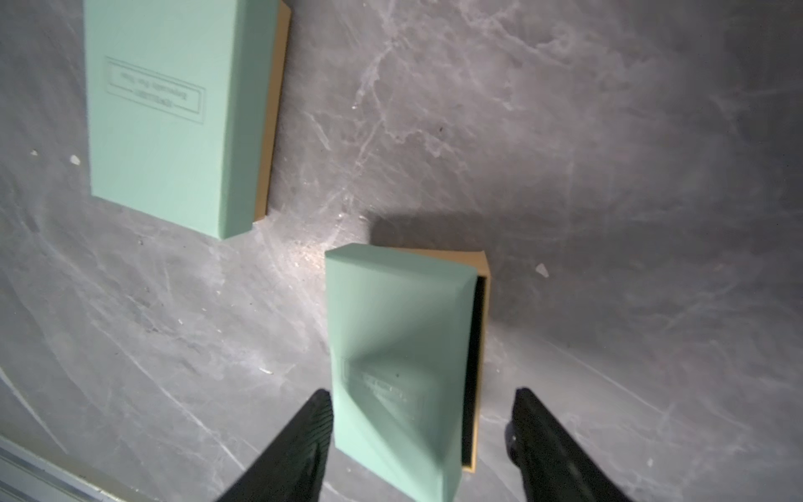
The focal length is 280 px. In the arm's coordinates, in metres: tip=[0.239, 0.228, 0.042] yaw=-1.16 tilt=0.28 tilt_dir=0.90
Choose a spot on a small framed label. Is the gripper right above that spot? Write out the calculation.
Small framed label: at (174, 96)
Going straight down, the gripper lands at: (415, 406)
Error right in the image ≈ -0.076 m
Error up in the image ≈ 0.092 m
Image right, in the arm's axes = (cos(yaw), sin(yaw)) = (cos(-1.16), sin(-1.16)) = (0.399, -0.917)
Image up, in the arm's axes = (-sin(yaw), cos(yaw)) = (0.917, 0.399)
Move = error right × image right + error up × image up = -0.076 × (0.399, -0.917) + 0.092 × (0.917, 0.399) = (0.054, 0.106) m
Target = tip + move = (0.239, 0.228) + (0.054, 0.106) = (0.293, 0.334) m
Distance to move = √(0.054² + 0.106²) = 0.119 m
Lined up (within 0.02 m)? 0.119 ≥ 0.02, so no
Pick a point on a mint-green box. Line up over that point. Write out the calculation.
Mint-green box: at (177, 56)
Going straight down, the gripper lands at: (415, 406)
Error right in the image ≈ -0.073 m
Error up in the image ≈ 0.103 m
Image right, in the arm's axes = (cos(yaw), sin(yaw)) = (cos(-1.16), sin(-1.16)) = (0.399, -0.917)
Image up, in the arm's axes = (-sin(yaw), cos(yaw)) = (0.917, 0.399)
Move = error right × image right + error up × image up = -0.073 × (0.399, -0.917) + 0.103 × (0.917, 0.399) = (0.065, 0.108) m
Target = tip + move = (0.239, 0.228) + (0.065, 0.108) = (0.304, 0.336) m
Distance to move = √(0.065² + 0.108²) = 0.126 m
Lined up before moving (within 0.02 m)? 0.126 ≥ 0.02, so no
